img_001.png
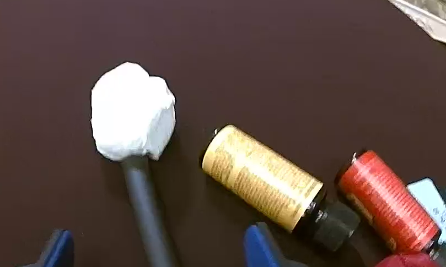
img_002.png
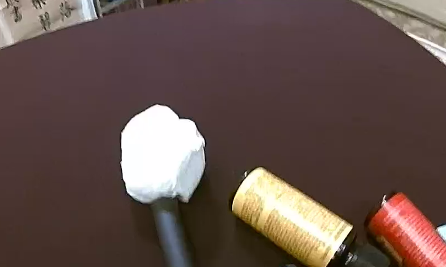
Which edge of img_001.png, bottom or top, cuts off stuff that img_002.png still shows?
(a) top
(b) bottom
a
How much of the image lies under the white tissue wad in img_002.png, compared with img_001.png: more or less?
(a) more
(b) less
b
